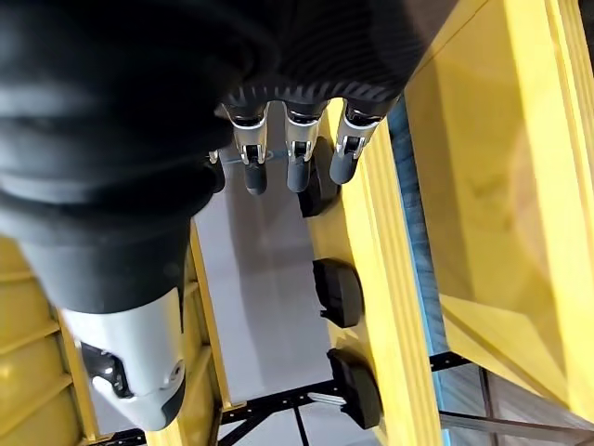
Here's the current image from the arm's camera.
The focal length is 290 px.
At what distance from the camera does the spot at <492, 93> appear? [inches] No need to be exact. The spot at <492, 93> has a depth from the camera of 20 in.
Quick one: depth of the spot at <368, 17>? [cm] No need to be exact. The spot at <368, 17> sits 6 cm from the camera.
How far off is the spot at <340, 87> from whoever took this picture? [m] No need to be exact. Seen from the camera, the spot at <340, 87> lies at a depth of 0.08 m.
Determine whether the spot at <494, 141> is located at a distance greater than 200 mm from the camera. Yes.
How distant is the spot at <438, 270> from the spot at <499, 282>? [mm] Between the spot at <499, 282> and the spot at <438, 270>, the distance is 198 mm.
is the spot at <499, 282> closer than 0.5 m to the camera No.
